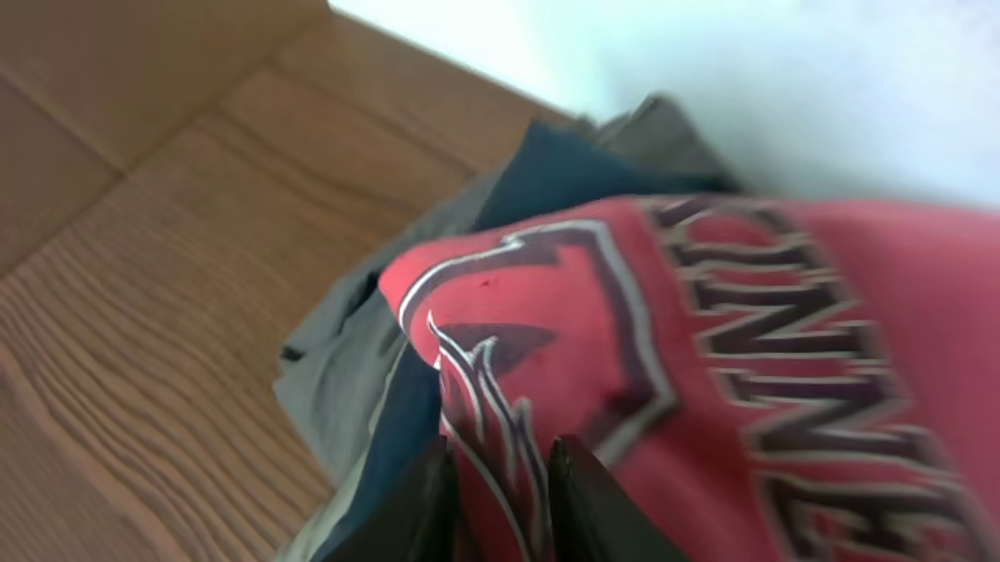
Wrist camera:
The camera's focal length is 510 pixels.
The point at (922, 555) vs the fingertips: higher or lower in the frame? lower
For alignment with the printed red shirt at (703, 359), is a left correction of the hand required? nope
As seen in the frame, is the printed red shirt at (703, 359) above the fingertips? yep
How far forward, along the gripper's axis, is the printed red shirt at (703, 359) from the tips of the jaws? 0.039 meters
